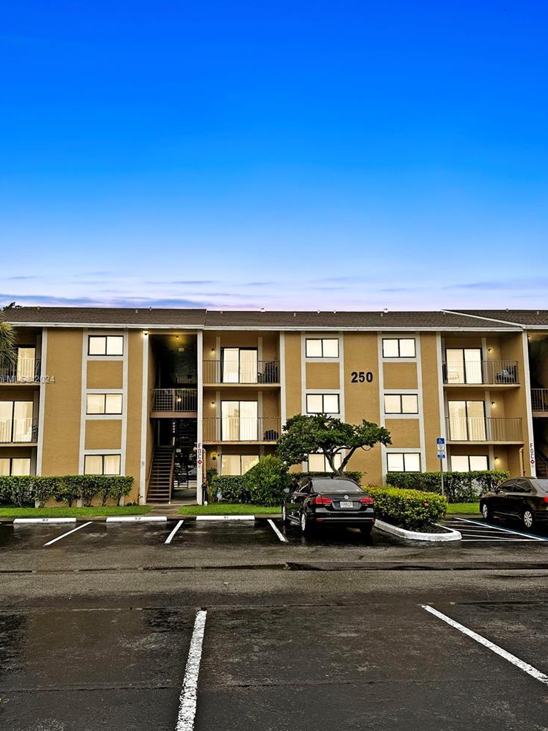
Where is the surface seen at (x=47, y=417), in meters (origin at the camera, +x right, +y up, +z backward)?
(-10.47, -2.40, -25.15)

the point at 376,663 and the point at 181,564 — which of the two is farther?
the point at 181,564

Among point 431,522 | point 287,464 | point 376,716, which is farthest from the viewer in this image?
point 287,464

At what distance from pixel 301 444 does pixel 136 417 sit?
8.44 meters

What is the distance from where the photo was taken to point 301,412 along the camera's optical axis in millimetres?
26925

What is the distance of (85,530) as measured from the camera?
16.5 m

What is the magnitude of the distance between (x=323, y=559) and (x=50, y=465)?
57.7 feet

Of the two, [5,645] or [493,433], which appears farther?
[493,433]

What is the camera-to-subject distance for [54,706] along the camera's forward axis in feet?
13.9

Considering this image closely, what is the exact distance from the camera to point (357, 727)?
3910 millimetres

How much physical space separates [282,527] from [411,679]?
11935 mm

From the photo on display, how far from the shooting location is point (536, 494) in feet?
50.9

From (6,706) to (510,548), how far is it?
38.3 feet

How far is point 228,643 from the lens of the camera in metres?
5.81

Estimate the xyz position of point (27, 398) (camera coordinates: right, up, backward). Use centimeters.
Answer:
(-1212, -161, -2675)

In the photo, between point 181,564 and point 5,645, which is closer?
point 5,645

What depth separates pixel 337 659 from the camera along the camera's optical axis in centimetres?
531

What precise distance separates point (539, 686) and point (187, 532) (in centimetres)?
1205

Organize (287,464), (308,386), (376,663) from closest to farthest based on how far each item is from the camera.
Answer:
(376,663) → (287,464) → (308,386)

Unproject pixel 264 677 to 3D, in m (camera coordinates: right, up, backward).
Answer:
(-0.09, -2.77, -4.84)

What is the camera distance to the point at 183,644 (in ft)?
18.8

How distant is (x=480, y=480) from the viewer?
85.0 feet

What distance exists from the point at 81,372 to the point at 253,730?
77.6 feet
